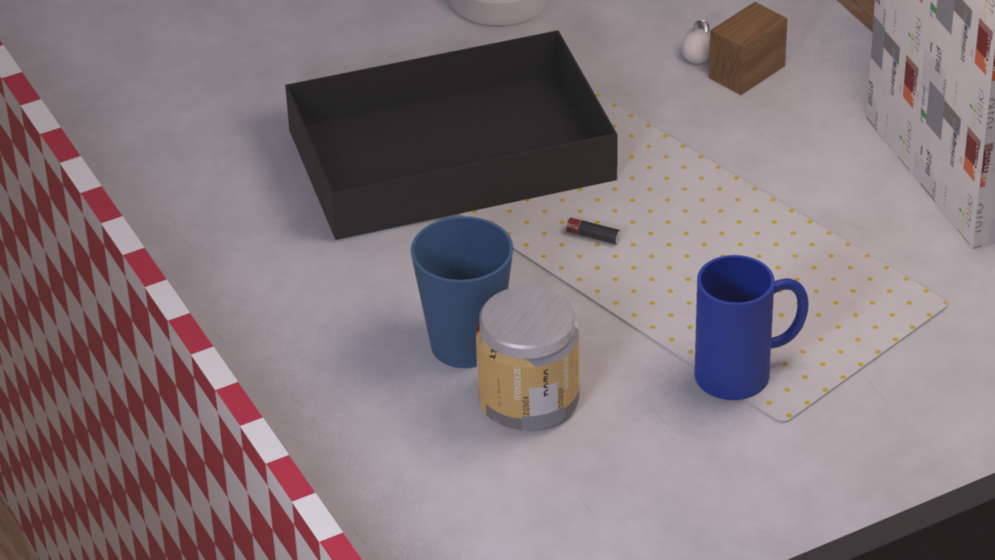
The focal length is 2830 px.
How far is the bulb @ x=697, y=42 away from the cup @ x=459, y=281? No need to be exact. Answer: Around 0.5 metres, point to point.
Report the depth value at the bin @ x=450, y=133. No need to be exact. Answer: 2.8 metres or so.
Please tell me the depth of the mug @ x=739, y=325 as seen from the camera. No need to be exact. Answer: Approximately 2.4 metres.
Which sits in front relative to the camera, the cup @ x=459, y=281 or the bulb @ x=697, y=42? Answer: the cup
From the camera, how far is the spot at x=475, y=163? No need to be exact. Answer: 2.6 metres, roughly.
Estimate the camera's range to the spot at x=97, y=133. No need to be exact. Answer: I'd estimate 2.8 metres.
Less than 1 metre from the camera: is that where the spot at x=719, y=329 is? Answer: No.
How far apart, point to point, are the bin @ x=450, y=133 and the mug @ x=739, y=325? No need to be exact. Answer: Roughly 0.5 metres in a straight line.
